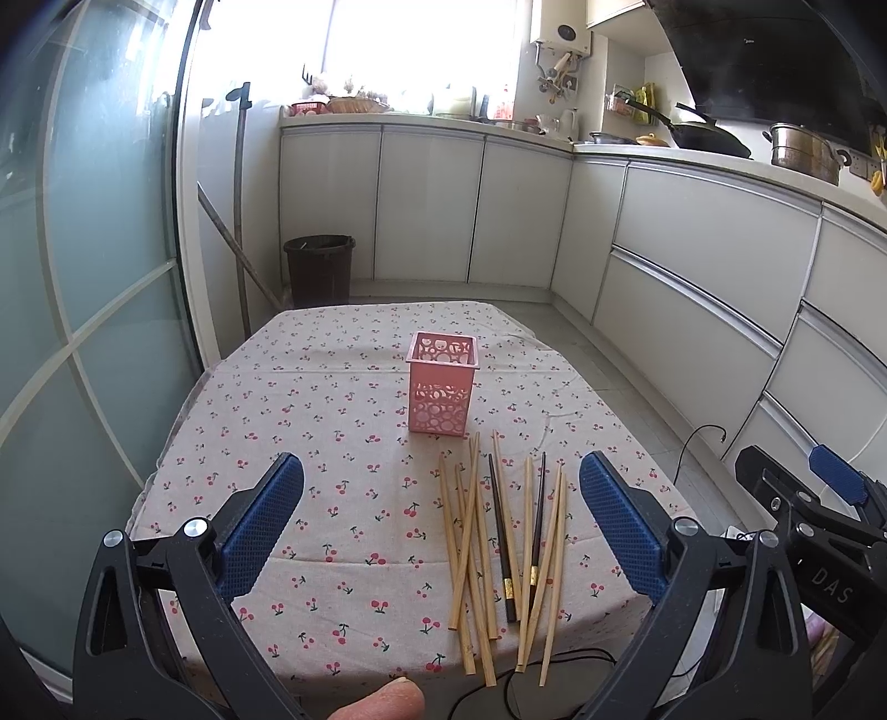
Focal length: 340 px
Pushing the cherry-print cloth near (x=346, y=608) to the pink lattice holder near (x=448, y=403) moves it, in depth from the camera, farther
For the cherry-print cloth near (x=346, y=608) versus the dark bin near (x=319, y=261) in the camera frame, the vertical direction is down.
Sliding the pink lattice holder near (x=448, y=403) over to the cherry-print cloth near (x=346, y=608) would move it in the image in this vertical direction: down.
